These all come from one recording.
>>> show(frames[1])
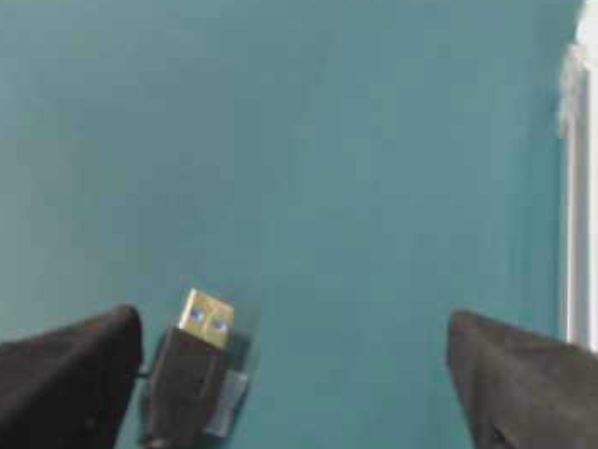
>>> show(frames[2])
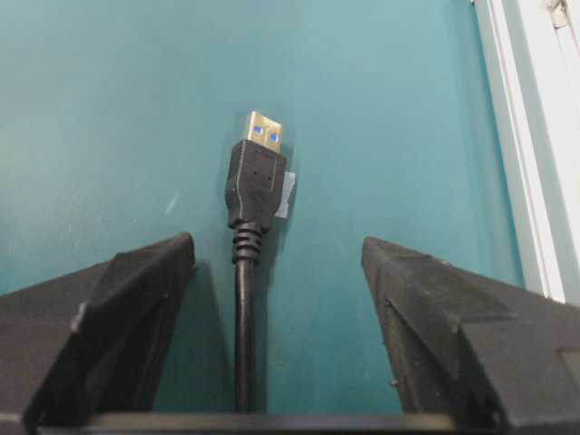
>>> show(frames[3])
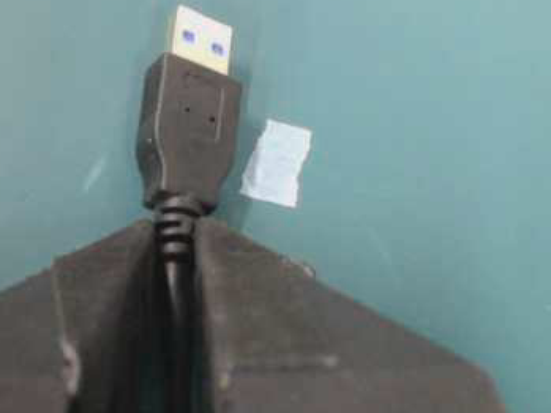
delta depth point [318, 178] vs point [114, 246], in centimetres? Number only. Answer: 2.6
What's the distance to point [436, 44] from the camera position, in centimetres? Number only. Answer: 17.3
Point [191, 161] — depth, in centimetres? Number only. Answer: 16.0
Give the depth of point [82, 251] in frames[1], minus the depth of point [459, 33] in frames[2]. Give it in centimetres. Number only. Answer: 4.7
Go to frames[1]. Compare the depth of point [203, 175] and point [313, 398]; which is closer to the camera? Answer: point [313, 398]
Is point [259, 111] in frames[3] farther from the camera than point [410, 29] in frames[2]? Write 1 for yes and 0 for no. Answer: 0
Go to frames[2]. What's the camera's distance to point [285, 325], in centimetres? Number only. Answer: 15.5
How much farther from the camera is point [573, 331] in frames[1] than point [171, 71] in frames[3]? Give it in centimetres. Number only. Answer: 9.0
